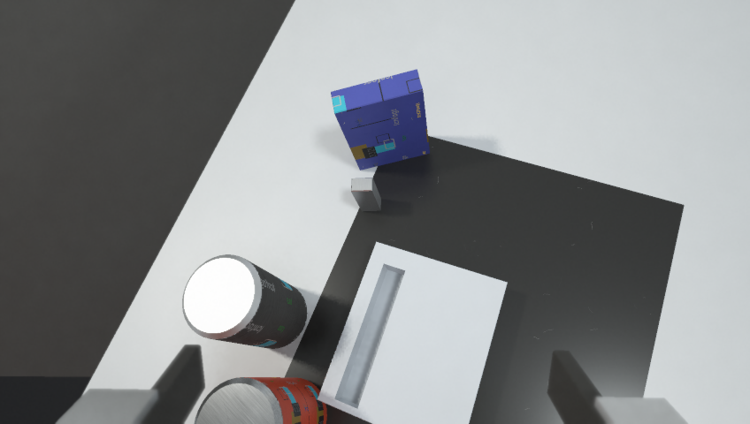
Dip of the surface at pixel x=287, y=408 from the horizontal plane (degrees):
90°
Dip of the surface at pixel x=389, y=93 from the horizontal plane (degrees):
1°
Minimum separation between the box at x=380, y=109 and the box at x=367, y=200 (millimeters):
35 millimetres
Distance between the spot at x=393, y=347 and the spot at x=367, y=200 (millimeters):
146 millimetres
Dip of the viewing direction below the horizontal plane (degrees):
67°
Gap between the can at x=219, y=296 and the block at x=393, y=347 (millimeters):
46 millimetres
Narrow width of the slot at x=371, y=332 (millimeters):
22 millimetres
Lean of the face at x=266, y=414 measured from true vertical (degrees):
90°
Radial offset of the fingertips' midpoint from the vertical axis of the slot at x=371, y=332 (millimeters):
63 millimetres
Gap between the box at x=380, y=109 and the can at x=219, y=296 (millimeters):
147 millimetres
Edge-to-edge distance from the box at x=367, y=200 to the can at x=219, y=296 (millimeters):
107 millimetres
